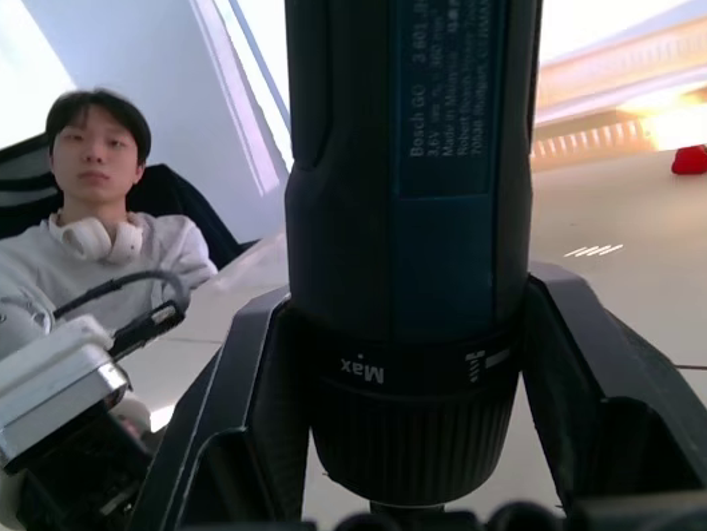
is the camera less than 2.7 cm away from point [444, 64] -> No.
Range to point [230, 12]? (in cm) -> Roughly 109 cm.
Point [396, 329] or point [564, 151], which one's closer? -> Point [396, 329].
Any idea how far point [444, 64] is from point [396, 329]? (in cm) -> Roughly 3 cm.
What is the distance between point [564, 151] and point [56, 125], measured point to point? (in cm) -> Roughly 95 cm.
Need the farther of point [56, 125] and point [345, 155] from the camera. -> Point [56, 125].
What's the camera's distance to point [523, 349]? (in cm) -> Roughly 8 cm.
